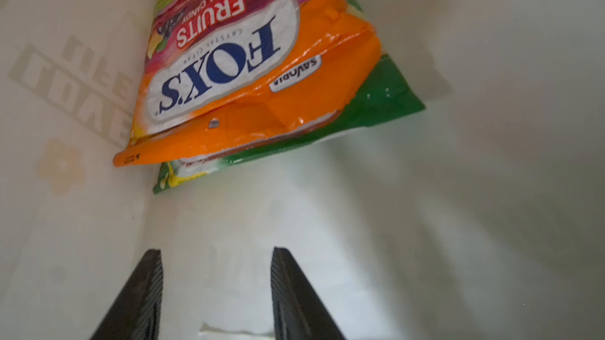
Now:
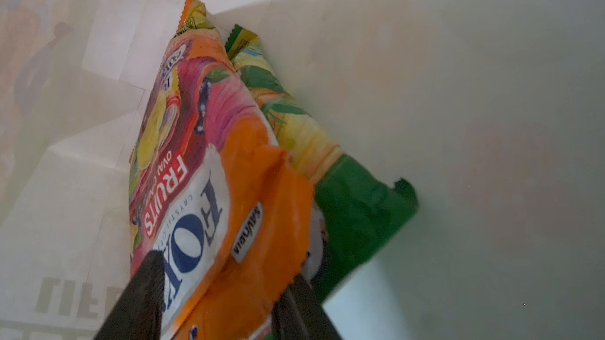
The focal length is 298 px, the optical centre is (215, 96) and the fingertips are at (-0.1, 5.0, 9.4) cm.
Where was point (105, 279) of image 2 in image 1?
[118, 64]
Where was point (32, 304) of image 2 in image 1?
[60, 49]
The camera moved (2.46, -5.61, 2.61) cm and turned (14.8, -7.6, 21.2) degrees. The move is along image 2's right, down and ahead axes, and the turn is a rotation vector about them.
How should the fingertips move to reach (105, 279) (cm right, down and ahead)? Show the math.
Match in image 1: (118, 64)
Lens distortion: small, but non-square pixels can throw off triangulation
Depth by eye ≈ 19.1 cm
Right of the camera ≈ -7.0 cm
Down from the camera ≈ 10.9 cm
From the fingertips = (right, down, depth) - fingertips = (-7.0, 10.9, 19.1) - (-0.1, 5.0, 9.4) = (-6.9, 5.9, 9.7) cm
Between the fingers? no
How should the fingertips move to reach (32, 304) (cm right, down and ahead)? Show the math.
Match in image 1: (60, 49)
Lens distortion: small, but non-square pixels can throw off triangulation
Depth by eye ≈ 16.4 cm
Right of the camera ≈ -10.0 cm
Down from the camera ≈ 10.7 cm
From the fingertips = (right, down, depth) - fingertips = (-10.0, 10.7, 16.4) - (-0.1, 5.0, 9.4) = (-9.9, 5.7, 7.0) cm
Between the fingers? no
